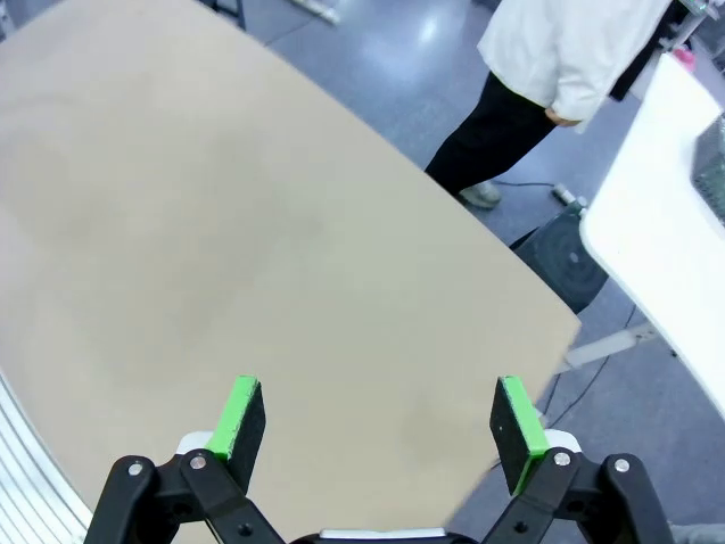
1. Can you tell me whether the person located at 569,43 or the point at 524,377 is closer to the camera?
The point at 524,377.
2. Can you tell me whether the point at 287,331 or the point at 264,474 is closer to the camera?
The point at 264,474.
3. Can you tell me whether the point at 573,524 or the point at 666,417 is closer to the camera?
The point at 573,524.
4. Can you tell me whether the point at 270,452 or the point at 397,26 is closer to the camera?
The point at 270,452.
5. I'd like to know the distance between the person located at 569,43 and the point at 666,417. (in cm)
174.1 cm.
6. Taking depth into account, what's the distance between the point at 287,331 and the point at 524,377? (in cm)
29.5 cm.
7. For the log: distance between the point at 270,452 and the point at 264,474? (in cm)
2.4 cm.
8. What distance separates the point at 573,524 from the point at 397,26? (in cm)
263.7 cm.
